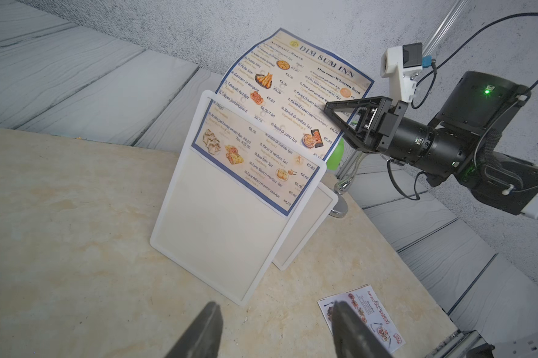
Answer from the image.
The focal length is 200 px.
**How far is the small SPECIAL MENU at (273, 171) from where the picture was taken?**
32.0 centimeters

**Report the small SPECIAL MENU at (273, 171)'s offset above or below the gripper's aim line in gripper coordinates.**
down: 2.9 centimeters

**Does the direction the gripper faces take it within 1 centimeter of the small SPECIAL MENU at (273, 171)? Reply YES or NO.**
NO

